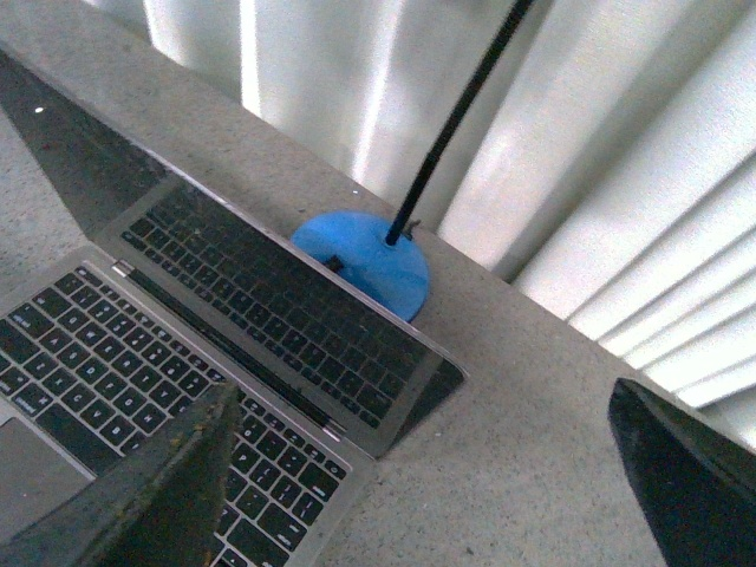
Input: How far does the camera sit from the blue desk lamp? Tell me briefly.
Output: Estimated at 43.9 cm.
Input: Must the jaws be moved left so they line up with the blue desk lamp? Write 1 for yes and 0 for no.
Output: 1
